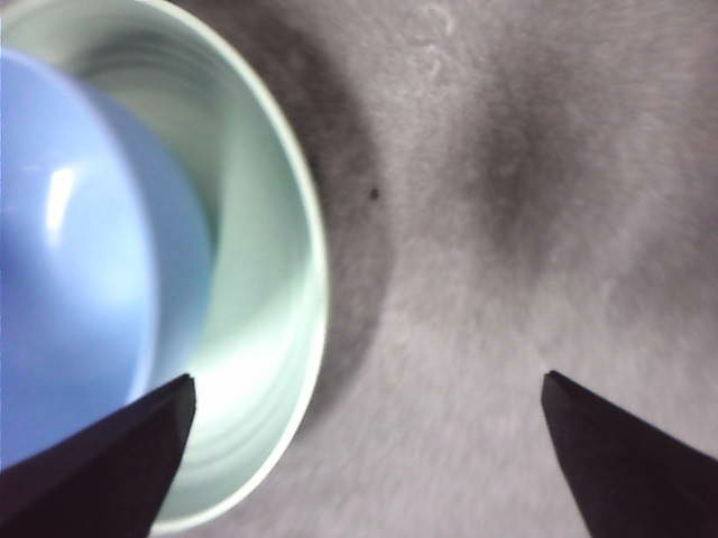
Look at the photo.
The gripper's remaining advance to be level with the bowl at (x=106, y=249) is 9cm.
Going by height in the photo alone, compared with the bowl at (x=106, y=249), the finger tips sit lower.
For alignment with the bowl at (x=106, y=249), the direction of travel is left.
